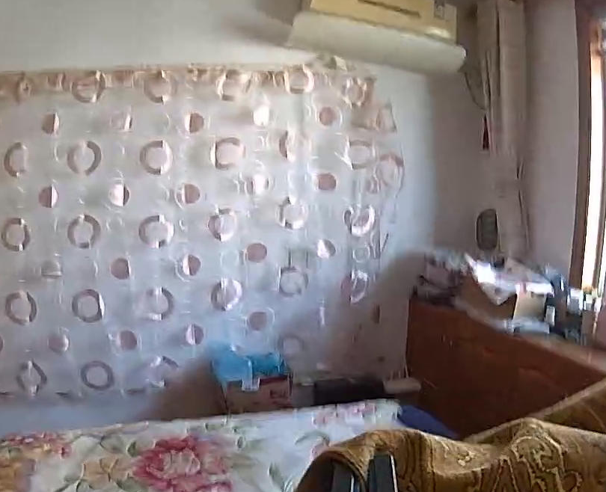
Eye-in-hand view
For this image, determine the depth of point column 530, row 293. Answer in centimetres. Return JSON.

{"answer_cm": 162}

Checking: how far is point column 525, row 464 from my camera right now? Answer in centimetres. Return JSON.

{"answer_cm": 12}

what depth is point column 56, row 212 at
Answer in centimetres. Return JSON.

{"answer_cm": 168}

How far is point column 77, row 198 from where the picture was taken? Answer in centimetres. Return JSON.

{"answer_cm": 171}

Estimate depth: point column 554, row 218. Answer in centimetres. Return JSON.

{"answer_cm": 180}

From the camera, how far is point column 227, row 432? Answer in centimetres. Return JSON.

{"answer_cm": 124}

